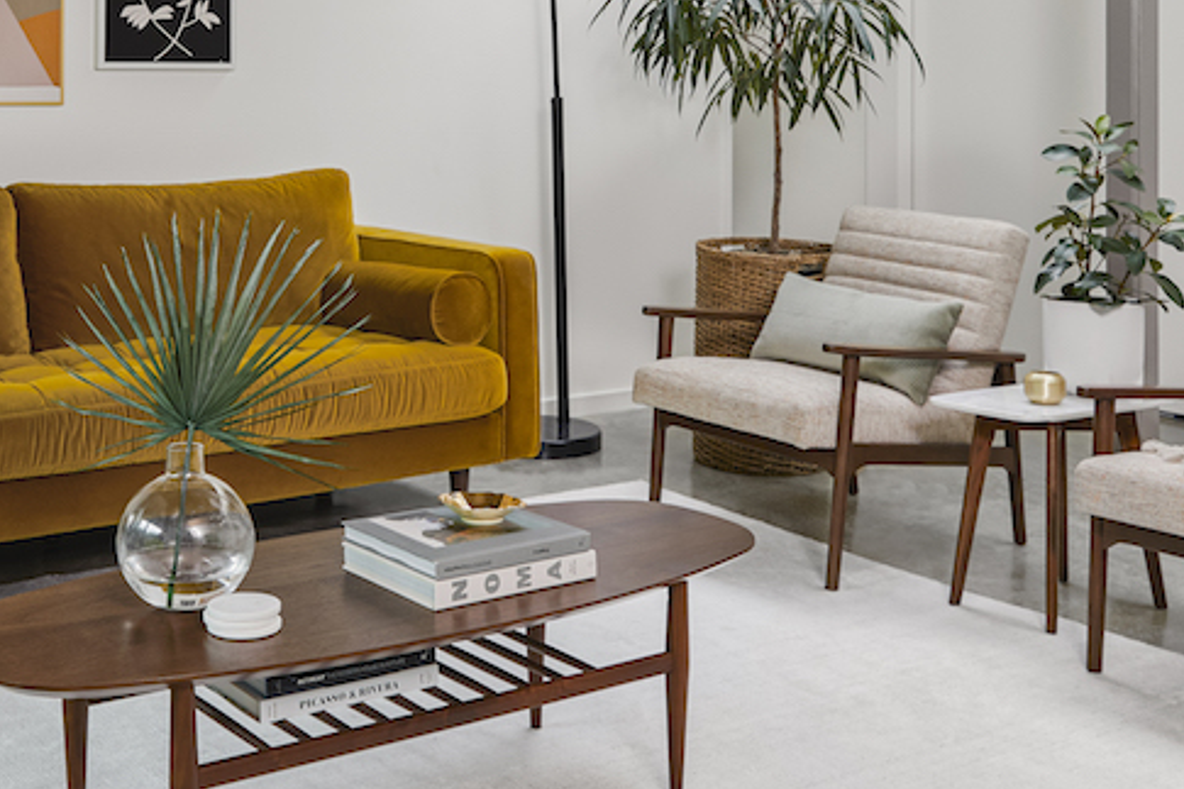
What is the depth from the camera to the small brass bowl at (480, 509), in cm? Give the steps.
Opposite edges: (441, 501), (522, 506)
True size parallel to the image plane: about 13.2 cm
Size in pixels = sqrt((522 - 441)^2 + (506 - 501)^2) = 81 px
Focal length: about 1640 px
Distance from the camera = focal length * true size / size in pixels = 1640 * 13.2 / 81 = 267.3 cm
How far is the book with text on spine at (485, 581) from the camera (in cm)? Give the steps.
Opposite edges: (343, 567), (596, 576)
True size parallel to the image plane: about 38.3 cm
Size in pixels = sqrt((596 - 343)^2 + (576 - 567)^2) = 253 px
Distance from the camera = focal length * true size / size in pixels = 1640 * 38.3 / 253 = 248.3 cm
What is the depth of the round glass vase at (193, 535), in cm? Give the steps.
Opposite edges: (182, 440), (182, 610)
True size parallel to the image plane: about 24.7 cm
Size in pixels = 610 - 440 = 170 px
Distance from the camera = focal length * true size / size in pixels = 1640 * 24.7 / 170 = 238.3 cm
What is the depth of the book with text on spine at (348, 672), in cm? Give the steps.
Opposite edges: (248, 689), (435, 657)
True size parallel to the image plane: about 26.8 cm
Size in pixels = sqrt((435 - 248)^2 + (689 - 657)^2) = 190 px
Distance from the camera = focal length * true size / size in pixels = 1640 * 26.8 / 190 = 231.3 cm
